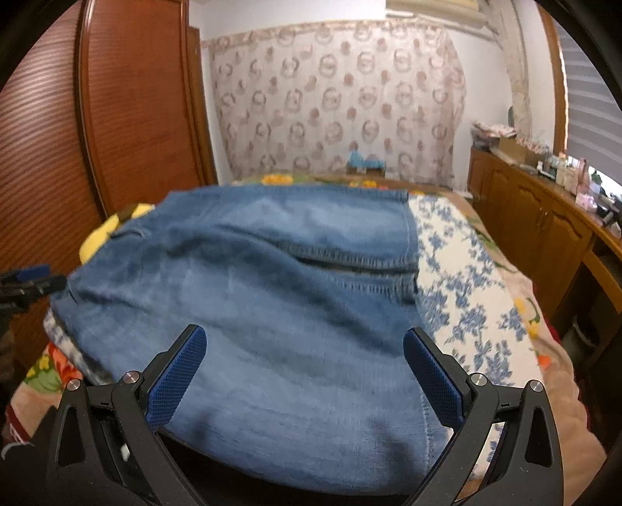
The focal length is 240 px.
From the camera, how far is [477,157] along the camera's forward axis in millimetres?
1560

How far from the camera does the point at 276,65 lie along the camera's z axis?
161.0 centimetres

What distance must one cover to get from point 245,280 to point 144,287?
0.431 feet

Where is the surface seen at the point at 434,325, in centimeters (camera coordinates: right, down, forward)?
(12.3, 6.5, 19.8)

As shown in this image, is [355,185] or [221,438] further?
[355,185]

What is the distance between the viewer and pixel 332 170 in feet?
6.934

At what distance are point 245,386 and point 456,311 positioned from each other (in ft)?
0.686

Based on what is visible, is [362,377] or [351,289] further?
[351,289]

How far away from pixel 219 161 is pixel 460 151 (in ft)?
7.808

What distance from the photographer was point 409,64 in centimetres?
136.7

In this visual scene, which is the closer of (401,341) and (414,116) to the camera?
(401,341)

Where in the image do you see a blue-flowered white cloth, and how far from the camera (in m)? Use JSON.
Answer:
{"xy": [463, 280], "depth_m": 0.242}

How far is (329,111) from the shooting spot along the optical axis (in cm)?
180.0

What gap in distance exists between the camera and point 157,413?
0.056 metres

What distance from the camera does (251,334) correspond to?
7.34 inches

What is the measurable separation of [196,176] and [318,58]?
1456 millimetres

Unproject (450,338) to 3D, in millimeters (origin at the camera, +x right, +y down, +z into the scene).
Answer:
(135, 74, 183)

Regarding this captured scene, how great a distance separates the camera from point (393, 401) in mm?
136
